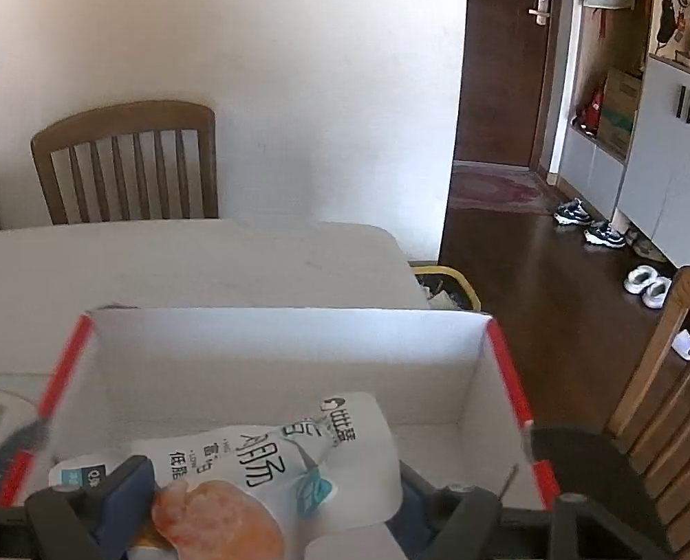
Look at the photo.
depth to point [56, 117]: 1.1 m
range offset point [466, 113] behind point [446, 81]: 1.7 m
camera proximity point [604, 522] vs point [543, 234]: point [604, 522]
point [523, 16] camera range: 2.6 m
